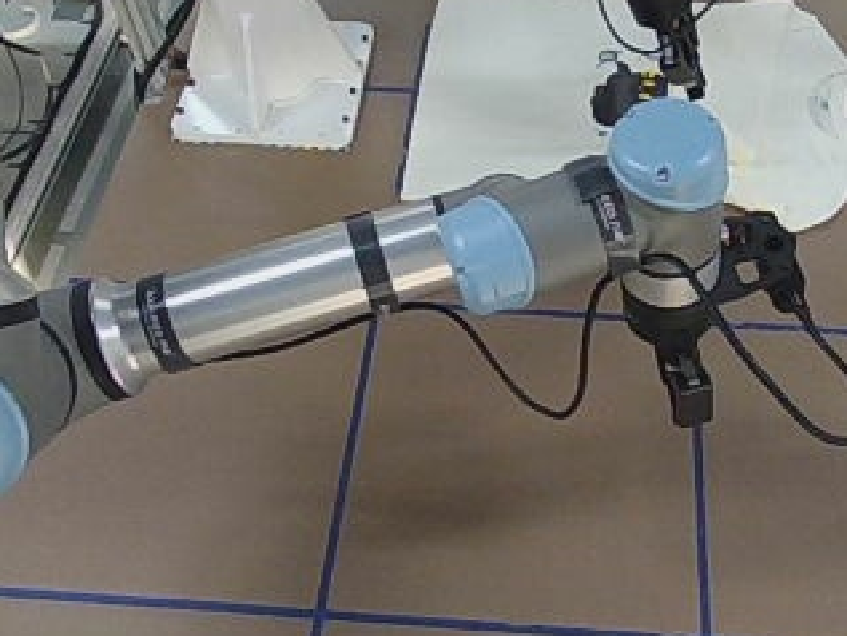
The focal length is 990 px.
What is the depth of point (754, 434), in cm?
114.8
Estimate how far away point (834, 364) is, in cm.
120.0
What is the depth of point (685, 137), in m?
0.616
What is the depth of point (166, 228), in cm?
132.1
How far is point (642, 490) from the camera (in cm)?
110.4
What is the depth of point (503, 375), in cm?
119.2
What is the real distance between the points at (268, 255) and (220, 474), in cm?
45.2
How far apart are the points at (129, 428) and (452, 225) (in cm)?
67.9
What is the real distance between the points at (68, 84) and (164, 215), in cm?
147.0
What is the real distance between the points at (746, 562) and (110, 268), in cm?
86.6
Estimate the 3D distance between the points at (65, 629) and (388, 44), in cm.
96.2
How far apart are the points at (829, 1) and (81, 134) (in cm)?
185.8
